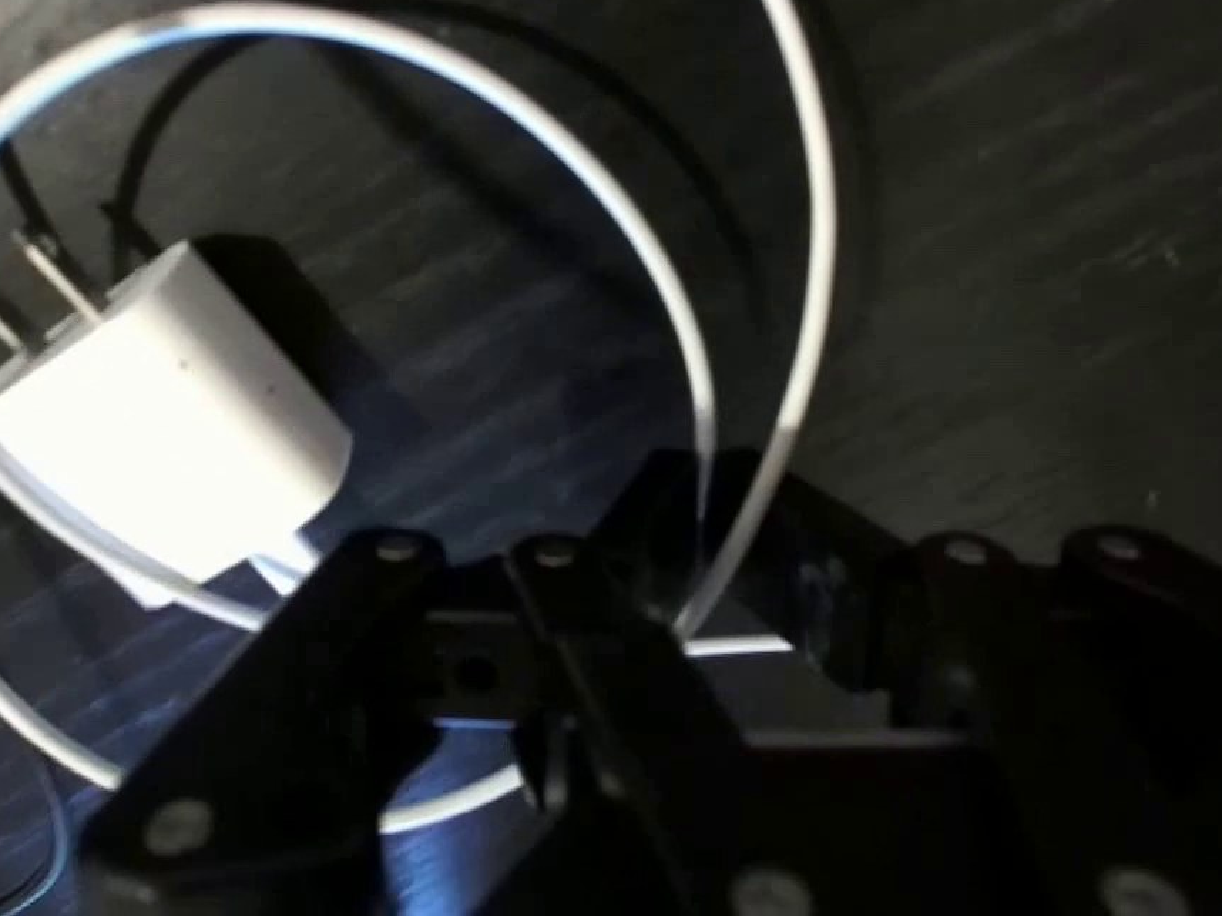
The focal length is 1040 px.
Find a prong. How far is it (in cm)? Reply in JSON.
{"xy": [51, 262], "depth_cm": 16.3}
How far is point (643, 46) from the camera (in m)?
0.159
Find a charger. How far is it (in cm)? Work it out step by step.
Position in the image: (153, 412)
Opposite edges: (58, 499), (244, 309)
Size in the image = sqrt((244 - 58)**2 + (499 - 309)**2) = 266 px
Physical size ~ 4.0 cm
Depth = focal length * physical size / size in the image = 1040 * 4.0 / 266 = 15.6 cm
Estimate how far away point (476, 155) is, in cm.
16.6
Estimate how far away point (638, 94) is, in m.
0.163
